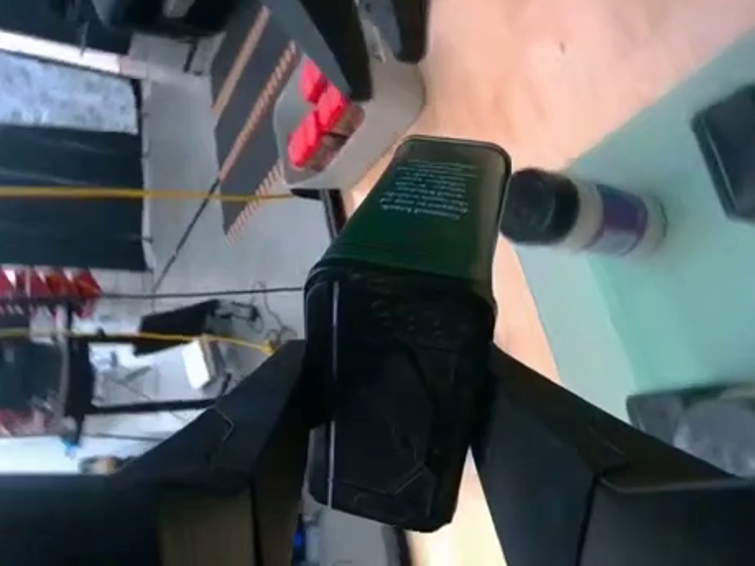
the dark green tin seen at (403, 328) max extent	0.087 metres.
